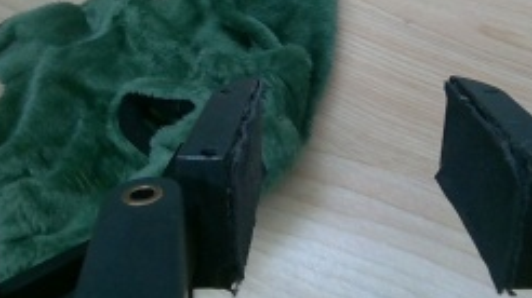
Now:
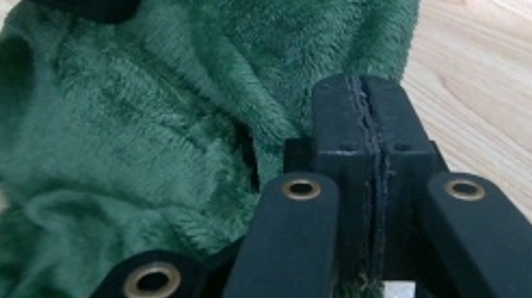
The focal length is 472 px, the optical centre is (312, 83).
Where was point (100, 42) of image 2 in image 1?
moved
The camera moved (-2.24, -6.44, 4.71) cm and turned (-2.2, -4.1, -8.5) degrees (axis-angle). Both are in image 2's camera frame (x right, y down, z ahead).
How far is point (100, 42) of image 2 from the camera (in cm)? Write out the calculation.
Same point in image 1: it moved, so can't triangulate
Estimated depth: about 15.0 cm
